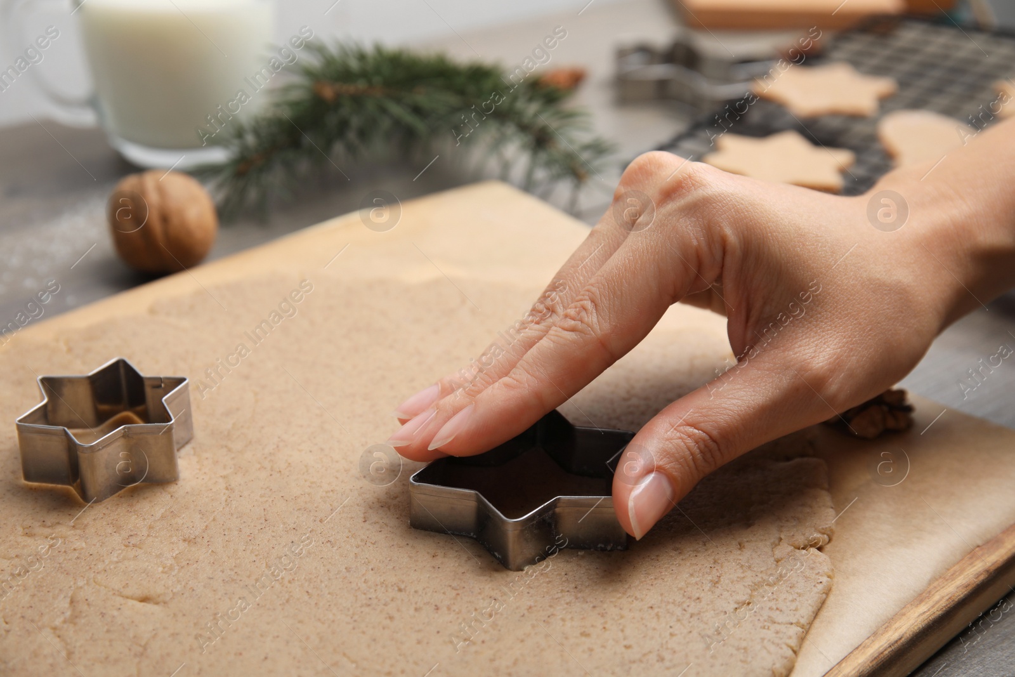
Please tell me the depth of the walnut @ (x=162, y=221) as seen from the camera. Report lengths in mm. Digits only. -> 413
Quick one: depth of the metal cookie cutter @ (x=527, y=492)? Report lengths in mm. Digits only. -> 328
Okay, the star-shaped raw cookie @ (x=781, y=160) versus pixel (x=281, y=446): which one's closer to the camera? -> pixel (x=281, y=446)
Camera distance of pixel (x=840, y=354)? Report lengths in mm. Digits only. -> 322
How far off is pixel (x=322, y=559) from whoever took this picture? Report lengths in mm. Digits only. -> 313
